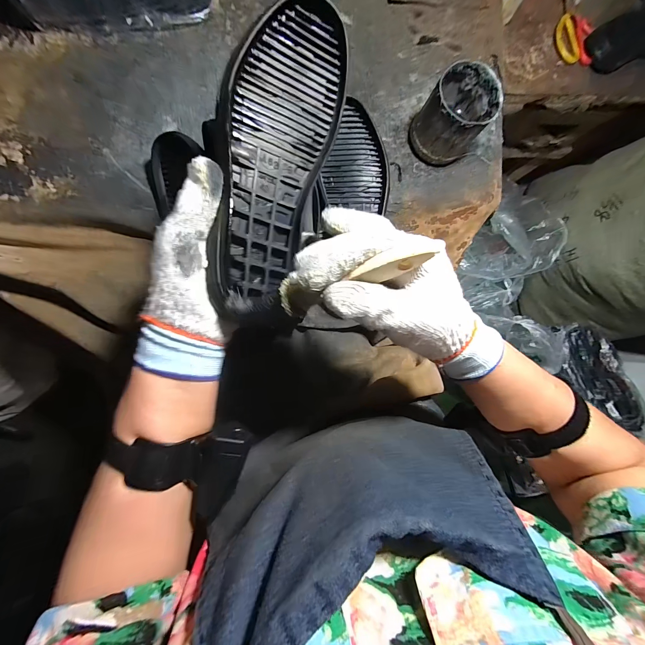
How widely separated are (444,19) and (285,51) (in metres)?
0.461

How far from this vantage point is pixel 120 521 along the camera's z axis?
21.2 cm

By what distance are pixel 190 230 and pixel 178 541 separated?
256 mm

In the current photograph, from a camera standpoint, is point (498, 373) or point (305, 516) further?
point (498, 373)

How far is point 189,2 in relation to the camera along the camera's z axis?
1.303ft

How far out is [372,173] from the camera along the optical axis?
0.399m

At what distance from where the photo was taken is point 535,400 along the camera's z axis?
244 millimetres

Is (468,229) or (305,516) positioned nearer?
(305,516)

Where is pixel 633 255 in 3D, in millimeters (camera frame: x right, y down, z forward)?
(711, -154, 651)

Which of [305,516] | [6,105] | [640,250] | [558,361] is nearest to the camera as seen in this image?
[305,516]

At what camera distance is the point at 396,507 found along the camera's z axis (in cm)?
16.4

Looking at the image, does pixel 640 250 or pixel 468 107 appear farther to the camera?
pixel 640 250

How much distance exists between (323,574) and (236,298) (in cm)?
17.7

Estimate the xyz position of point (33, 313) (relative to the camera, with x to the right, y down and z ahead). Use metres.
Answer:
(-0.382, -0.012, 0.376)

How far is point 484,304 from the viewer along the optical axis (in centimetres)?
86.0

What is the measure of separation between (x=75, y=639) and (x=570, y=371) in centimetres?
104.2

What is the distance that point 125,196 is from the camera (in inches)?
14.60

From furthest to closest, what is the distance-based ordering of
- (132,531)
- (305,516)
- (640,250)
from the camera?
(640,250) > (132,531) > (305,516)

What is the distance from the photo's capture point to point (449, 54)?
19.34 inches

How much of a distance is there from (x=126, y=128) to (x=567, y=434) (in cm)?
62.4

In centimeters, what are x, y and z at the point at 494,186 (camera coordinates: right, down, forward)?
(28.3, -22.5, 46.9)

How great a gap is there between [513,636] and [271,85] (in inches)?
15.34

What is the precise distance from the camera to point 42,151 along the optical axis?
0.370 m
